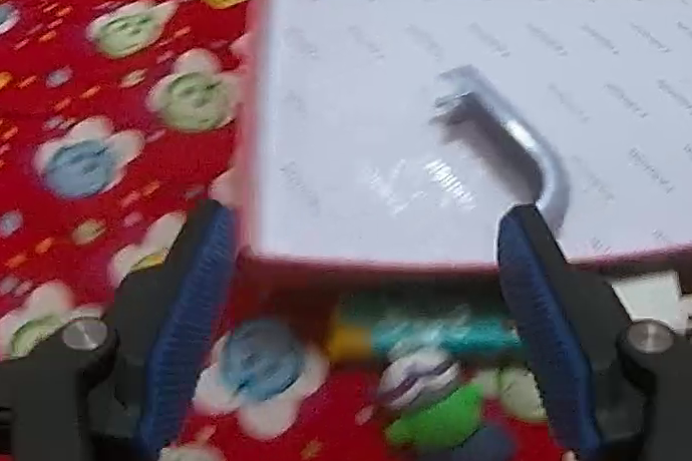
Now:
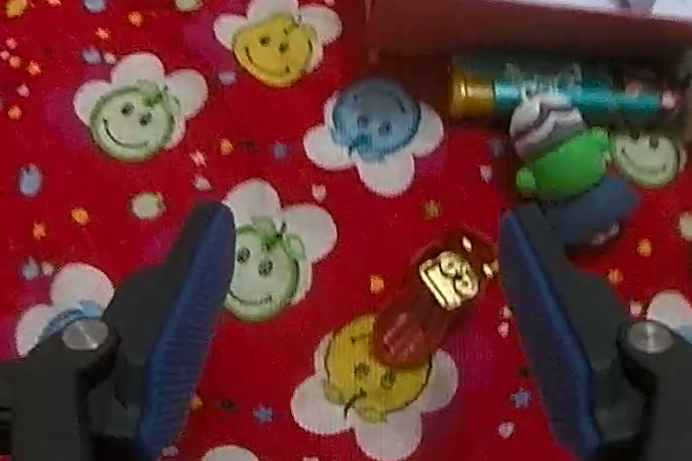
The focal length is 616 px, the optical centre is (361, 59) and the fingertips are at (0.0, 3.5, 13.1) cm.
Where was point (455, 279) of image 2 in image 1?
out of view
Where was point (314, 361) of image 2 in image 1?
out of view
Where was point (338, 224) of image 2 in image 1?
[226, 460]
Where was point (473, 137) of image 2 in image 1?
[353, 381]
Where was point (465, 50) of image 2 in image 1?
[352, 291]
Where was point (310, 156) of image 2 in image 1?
[200, 398]
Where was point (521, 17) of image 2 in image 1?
[397, 275]
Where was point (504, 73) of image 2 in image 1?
[383, 323]
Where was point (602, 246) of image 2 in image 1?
out of view
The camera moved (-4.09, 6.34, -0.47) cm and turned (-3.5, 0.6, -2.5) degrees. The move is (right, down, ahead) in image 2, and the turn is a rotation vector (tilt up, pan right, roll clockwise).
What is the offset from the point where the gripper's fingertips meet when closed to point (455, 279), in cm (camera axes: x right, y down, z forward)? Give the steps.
Same point in image 1: out of view, so can't triangulate
Depth ≈ 14.0 cm
Right of the camera ≈ 2.3 cm
Down from the camera ≈ 5.3 cm
Offset = (right, down, depth) − fingertips = (2.3, 5.3, 14.0) − (0.0, 3.5, 13.1) = (2.3, 1.8, 0.9) cm
Between the fingers? no
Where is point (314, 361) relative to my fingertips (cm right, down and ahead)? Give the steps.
Same point in image 1: out of view, so can't triangulate
Depth ≈ 13.8 cm
Right of the camera ≈ -1.2 cm
Down from the camera ≈ 7.4 cm
Offset = (right, down, depth) − fingertips = (-1.2, 7.4, 13.8) − (0.0, 3.5, 13.1) = (-1.2, 3.9, 0.7) cm
Between the fingers? no
